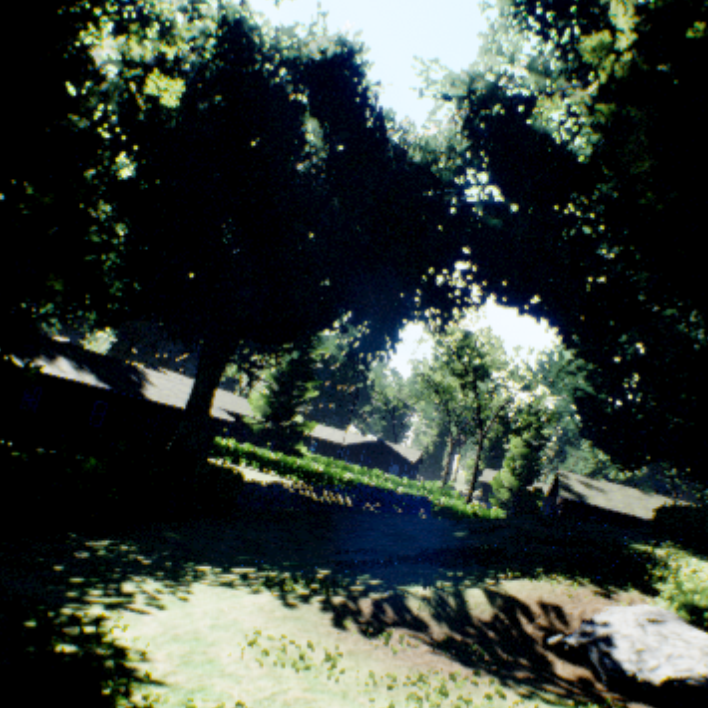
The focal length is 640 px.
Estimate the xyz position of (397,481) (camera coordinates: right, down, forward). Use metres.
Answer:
(5.47, 15.85, 76.76)

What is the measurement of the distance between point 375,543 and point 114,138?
2430 cm

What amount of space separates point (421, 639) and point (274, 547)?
1068 centimetres

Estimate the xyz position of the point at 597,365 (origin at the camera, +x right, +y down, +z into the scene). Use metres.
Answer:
(16.29, 0.91, 41.75)

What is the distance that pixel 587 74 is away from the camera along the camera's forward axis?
99.8 feet

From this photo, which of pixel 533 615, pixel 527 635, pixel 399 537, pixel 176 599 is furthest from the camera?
pixel 399 537

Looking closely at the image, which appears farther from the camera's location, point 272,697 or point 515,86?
point 515,86

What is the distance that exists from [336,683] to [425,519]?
73.5ft

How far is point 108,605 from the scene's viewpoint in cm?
954

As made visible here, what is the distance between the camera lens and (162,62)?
33433 millimetres

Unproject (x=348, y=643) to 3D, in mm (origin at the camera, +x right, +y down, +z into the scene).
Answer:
(-86, 4415, 9325)

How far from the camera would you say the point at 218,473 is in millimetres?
24615

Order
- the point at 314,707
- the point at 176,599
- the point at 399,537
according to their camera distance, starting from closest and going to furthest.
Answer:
the point at 314,707 < the point at 176,599 < the point at 399,537

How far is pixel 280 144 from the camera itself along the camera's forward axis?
36425 millimetres

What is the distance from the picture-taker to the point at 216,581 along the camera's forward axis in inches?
478

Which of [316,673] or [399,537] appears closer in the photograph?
[316,673]

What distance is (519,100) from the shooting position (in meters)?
28.5

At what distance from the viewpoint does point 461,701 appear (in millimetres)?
7975

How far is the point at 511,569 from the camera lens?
589 inches

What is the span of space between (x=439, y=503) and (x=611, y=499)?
1526 cm

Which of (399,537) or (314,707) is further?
(399,537)

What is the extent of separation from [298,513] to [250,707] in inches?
890

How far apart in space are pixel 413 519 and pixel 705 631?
18030 millimetres
